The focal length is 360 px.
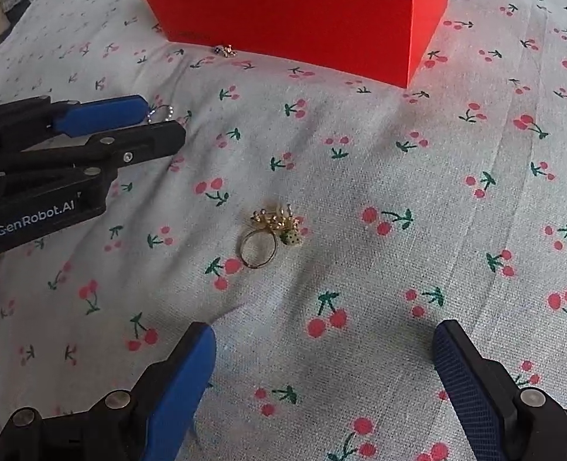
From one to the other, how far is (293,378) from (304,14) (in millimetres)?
160

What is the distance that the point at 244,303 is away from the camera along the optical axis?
132mm

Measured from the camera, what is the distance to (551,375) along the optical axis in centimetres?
9.4

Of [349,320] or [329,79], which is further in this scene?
[329,79]

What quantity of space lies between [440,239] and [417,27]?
0.324 ft

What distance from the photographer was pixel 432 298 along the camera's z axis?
11.7cm

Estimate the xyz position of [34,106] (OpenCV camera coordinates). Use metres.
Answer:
(-0.147, -0.071, 0.164)

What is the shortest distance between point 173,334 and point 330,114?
11.7 cm

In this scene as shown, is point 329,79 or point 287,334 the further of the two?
point 329,79

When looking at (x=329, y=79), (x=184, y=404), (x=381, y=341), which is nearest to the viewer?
(x=184, y=404)

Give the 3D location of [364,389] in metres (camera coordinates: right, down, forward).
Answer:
(0.025, 0.051, 0.107)

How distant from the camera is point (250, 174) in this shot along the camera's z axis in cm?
15.7

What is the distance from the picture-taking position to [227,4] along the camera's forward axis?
17.0 centimetres

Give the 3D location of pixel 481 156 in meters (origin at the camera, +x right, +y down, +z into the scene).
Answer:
(0.083, -0.032, 0.134)

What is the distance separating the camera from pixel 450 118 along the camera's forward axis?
5.79 inches

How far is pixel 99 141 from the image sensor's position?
0.466ft

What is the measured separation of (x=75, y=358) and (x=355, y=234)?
0.429 ft

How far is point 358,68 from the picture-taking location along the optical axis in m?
0.170

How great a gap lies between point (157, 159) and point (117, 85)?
8.3cm

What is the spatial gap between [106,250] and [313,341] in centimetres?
10.6

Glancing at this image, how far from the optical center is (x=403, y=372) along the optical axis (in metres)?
0.108

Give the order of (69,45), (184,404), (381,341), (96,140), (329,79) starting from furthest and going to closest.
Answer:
1. (69,45)
2. (329,79)
3. (96,140)
4. (381,341)
5. (184,404)

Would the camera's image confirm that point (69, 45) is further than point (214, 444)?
Yes
